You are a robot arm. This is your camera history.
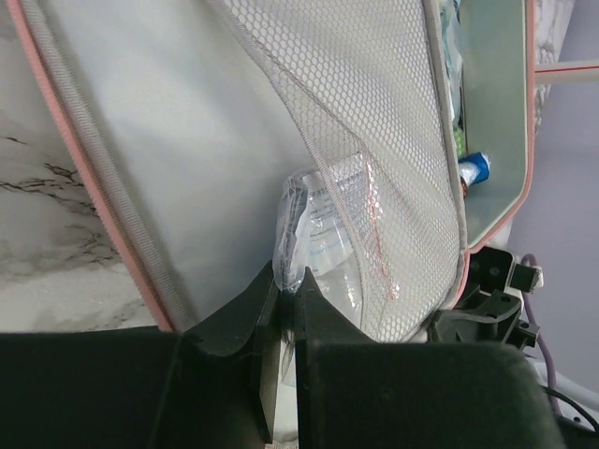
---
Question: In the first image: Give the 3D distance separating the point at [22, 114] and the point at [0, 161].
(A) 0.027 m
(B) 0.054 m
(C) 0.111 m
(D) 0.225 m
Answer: A

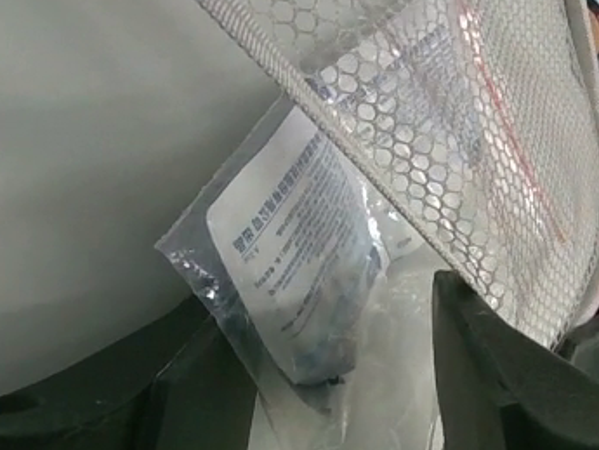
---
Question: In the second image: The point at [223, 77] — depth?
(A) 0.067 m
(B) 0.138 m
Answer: B

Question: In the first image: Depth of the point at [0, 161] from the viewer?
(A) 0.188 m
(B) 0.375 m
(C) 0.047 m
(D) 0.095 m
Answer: A

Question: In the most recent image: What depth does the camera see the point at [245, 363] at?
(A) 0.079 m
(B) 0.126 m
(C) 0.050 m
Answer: B

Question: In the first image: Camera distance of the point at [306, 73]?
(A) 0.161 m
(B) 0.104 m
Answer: A

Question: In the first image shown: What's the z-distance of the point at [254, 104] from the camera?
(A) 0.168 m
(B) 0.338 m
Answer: A

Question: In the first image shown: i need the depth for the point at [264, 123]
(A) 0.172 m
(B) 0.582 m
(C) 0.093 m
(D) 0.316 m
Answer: A

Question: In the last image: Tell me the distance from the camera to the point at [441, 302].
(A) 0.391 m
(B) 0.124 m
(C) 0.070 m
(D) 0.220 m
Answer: B

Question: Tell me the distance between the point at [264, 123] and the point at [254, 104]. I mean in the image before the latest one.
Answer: 0.010 m

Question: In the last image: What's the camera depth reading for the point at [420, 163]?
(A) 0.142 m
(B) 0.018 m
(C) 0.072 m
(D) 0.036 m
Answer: A

